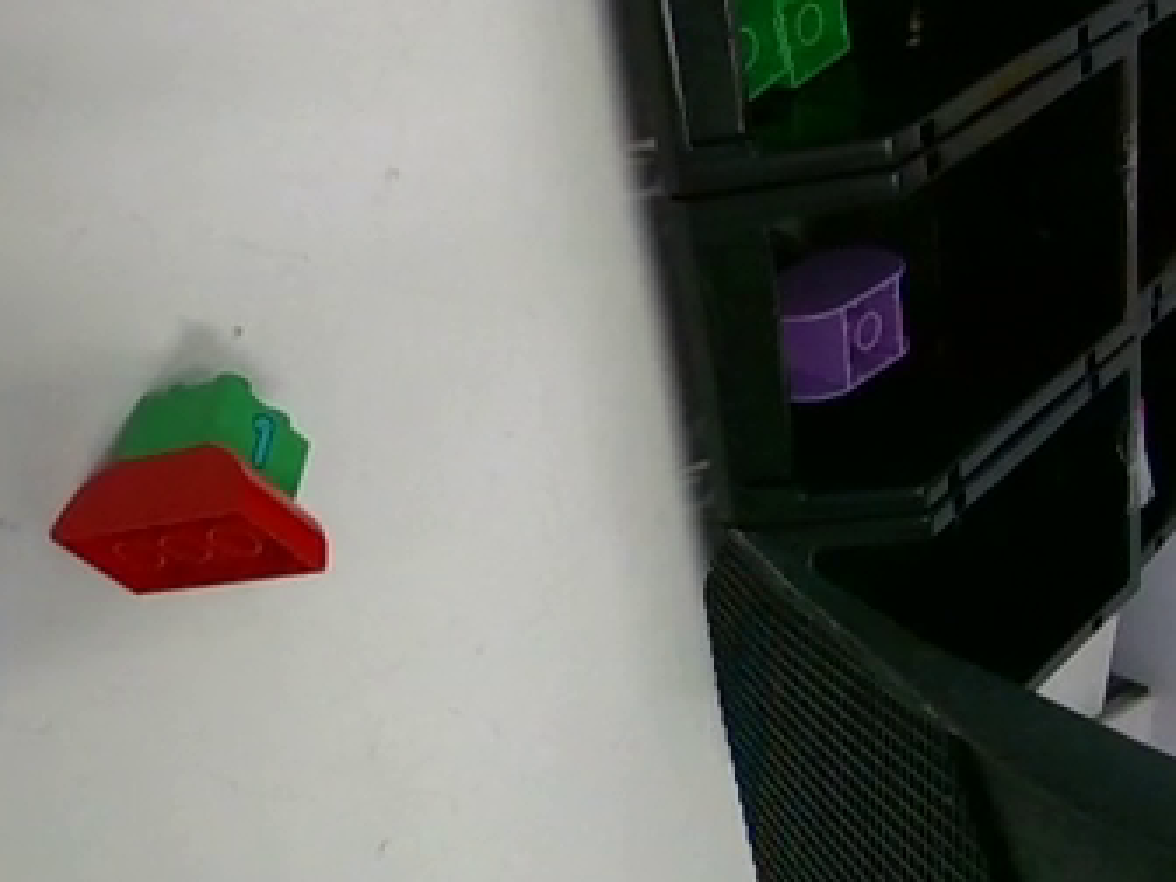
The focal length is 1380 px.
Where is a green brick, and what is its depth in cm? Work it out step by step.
Pixel: (218, 411)
Opposite edges: (136, 409), (307, 444)
Size in the image = sqrt((307 - 136)**2 + (444 - 409)**2) = 175 px
Physical size ~ 4.3 cm
Distance from the camera = focal length * physical size / size in the image = 1380 * 4.3 / 175 = 33.9 cm
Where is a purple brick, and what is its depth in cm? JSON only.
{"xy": [838, 299], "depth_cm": 45.7}
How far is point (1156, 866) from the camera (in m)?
0.063
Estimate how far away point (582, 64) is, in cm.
41.9
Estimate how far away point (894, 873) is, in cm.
9.4
